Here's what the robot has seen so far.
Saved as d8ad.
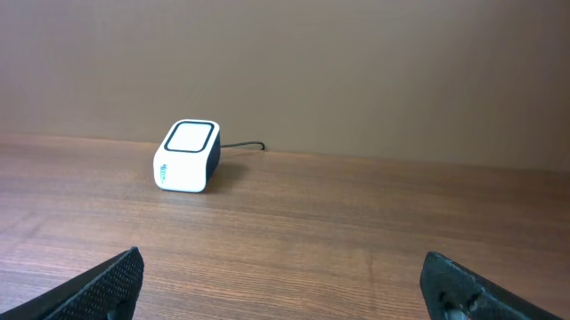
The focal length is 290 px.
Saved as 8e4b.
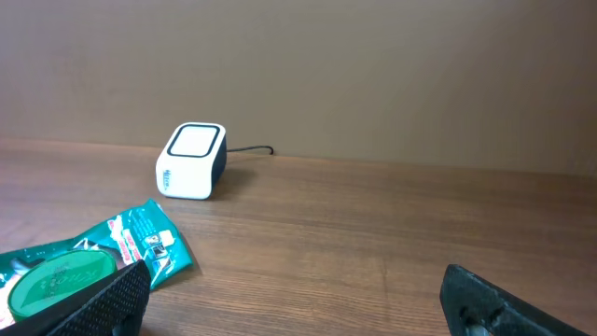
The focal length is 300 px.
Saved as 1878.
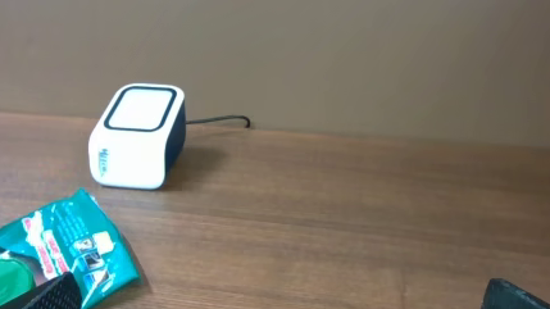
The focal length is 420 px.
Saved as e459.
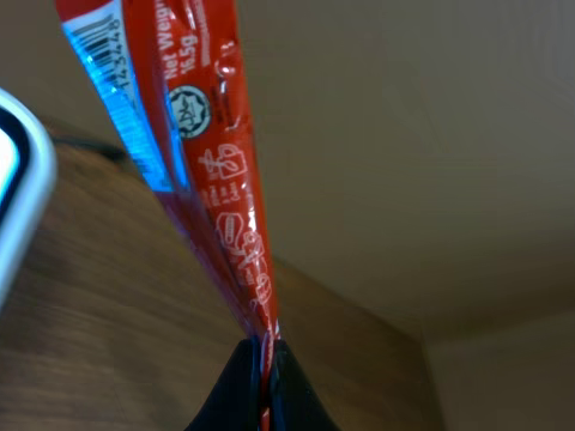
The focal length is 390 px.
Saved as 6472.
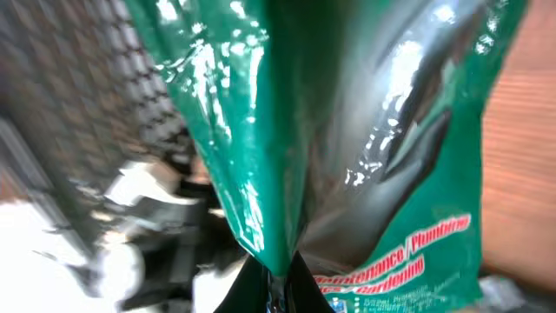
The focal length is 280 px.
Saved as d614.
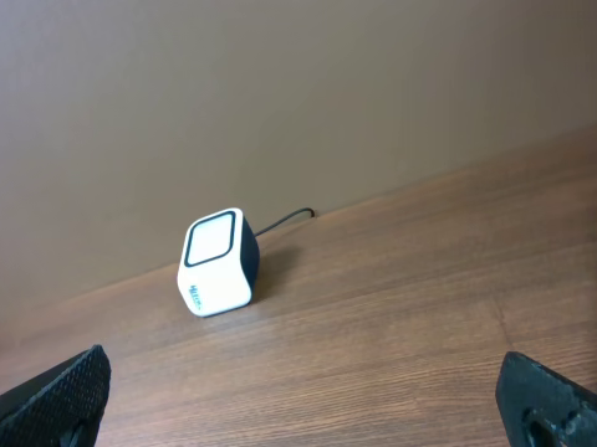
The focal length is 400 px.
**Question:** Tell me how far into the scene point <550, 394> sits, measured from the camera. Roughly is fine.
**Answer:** I'd say 0.07 m.

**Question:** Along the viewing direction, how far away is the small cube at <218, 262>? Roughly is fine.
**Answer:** Its depth is about 0.49 m.

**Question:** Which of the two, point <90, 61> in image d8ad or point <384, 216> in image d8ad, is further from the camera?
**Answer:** My answer is point <90, 61> in image d8ad.

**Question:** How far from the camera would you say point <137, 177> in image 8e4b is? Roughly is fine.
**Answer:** Depth: 0.54 m.

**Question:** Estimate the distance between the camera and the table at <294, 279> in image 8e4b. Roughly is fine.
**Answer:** Estimated at 0.34 m.

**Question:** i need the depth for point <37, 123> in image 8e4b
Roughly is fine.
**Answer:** About 0.67 m from the camera.

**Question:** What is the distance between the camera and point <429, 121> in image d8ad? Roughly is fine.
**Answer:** 0.57 m.

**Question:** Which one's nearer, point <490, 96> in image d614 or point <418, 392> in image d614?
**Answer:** That would be point <418, 392> in image d614.

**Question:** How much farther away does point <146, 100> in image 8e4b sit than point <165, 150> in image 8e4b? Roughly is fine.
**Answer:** 0.14 m farther.

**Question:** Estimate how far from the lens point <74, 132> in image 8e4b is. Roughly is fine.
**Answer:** That's 0.67 m.

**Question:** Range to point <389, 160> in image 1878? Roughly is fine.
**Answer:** 0.56 m from the camera.

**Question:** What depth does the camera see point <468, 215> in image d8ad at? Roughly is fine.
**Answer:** 0.44 m.

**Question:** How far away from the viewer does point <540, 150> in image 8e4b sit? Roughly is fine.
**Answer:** Roughly 0.57 m from the viewpoint.

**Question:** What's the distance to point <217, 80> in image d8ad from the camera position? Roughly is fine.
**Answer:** I'd estimate 0.59 m.

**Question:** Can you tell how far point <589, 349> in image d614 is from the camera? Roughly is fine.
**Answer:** 0.27 m.

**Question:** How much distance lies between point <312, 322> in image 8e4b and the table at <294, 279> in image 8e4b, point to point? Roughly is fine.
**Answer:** The distance is about 0.06 m.

